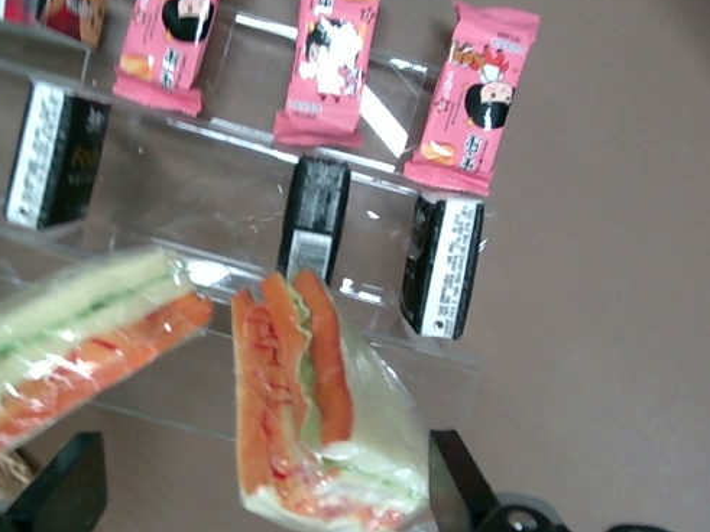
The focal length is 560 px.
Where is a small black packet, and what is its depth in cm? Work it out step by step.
Pixel: (61, 139)
Endpoints: (41, 228), (72, 92)
Span in pixels = √((72 − 41)² + (228 − 92)²) = 139 px
Actual span ≈ 7.2 cm
Depth = focal length × actual span ÷ span in pixels = 560 × 7.2 ÷ 139 = 29.0 cm
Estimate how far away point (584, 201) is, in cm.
42.7
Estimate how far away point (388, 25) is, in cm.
41.1
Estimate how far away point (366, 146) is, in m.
0.421
